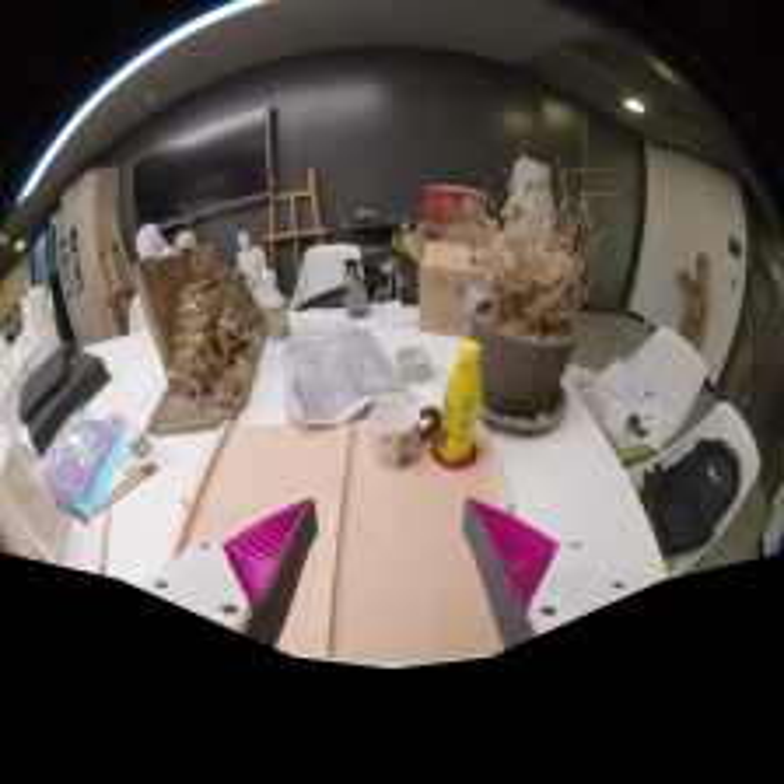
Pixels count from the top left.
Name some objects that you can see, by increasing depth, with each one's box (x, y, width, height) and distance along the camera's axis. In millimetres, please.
1. wooden board: [175, 424, 333, 241]; 381 mm
2. yellow bottle: [438, 340, 45, 122]; 452 mm
3. gray plant pot: [472, 312, 102, 104]; 539 mm
4. patterned ceramic mug: [371, 399, 70, 70]; 576 mm
5. brown relief sculpture: [136, 245, 130, 189]; 673 mm
6. newspaper: [284, 329, 129, 95]; 740 mm
7. cardboard box: [402, 228, 95, 108]; 809 mm
8. white chair: [290, 245, 70, 63]; 1754 mm

